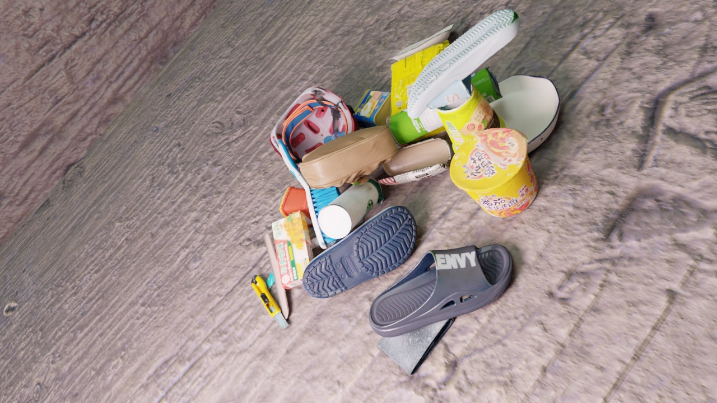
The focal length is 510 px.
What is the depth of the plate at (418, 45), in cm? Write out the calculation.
Edges: (389, 59), (455, 25)
True size across the view ≈ 18.7 cm
Size in the image = sqrt((455 - 389)^2 + (59 - 25)^2) = 74 px
Depth = focal length * true size / size in the image = 510 * 18.7 / 74 = 128.9 cm
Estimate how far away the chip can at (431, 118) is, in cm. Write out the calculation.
Edges: (393, 136), (497, 82)
True size across the view ≈ 24.2 cm
Size in the image = sqrt((497 - 393)^2 + (136 - 82)^2) = 117 px
Depth = focal length * true size / size in the image = 510 * 24.2 / 117 = 105.5 cm
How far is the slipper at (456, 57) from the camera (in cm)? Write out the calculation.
Edges: (407, 107), (518, 16)
True size across the view ≈ 25.0 cm
Size in the image = sqrt((518 - 407)^2 + (107 - 16)^2) = 144 px
Depth = focal length * true size / size in the image = 510 * 25.0 / 144 = 88.5 cm
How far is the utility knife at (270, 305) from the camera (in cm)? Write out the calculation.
Edges: (253, 276), (285, 328)
True size across the view ≈ 13.5 cm
Size in the image = sqrt((285 - 253)^2 + (328 - 276)^2) = 61 px
Depth = focal length * true size / size in the image = 510 * 13.5 / 61 = 112.9 cm
